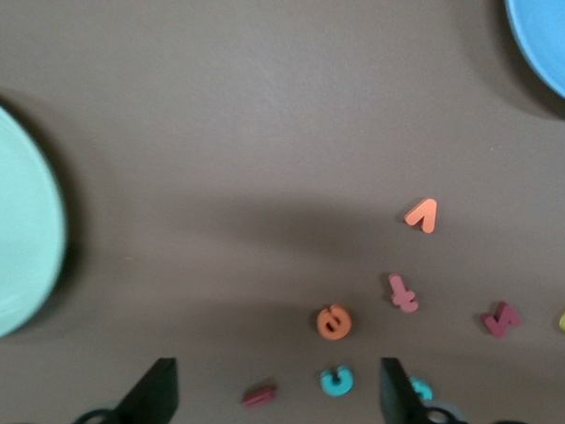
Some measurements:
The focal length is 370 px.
How far is it from the fingertips to the blue plate at 557,33, in mm?
=> Distance is 276 mm.
